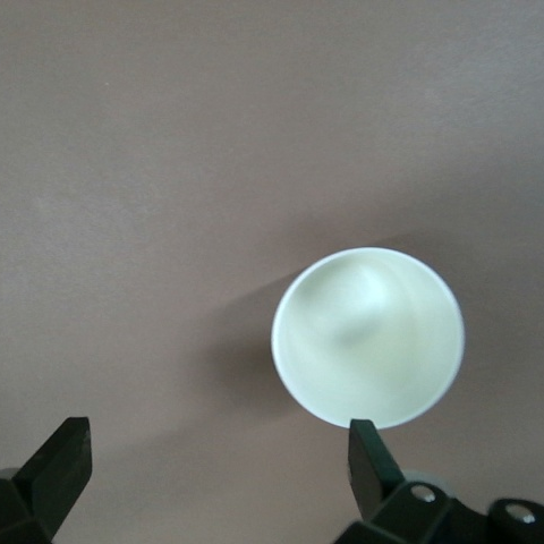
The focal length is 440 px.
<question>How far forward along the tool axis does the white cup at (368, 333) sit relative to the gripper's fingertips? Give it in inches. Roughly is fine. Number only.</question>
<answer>4</answer>
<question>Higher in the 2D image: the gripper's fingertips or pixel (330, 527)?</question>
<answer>The gripper's fingertips</answer>
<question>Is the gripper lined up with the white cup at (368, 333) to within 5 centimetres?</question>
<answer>No</answer>
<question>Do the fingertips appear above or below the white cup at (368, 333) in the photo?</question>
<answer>Below</answer>
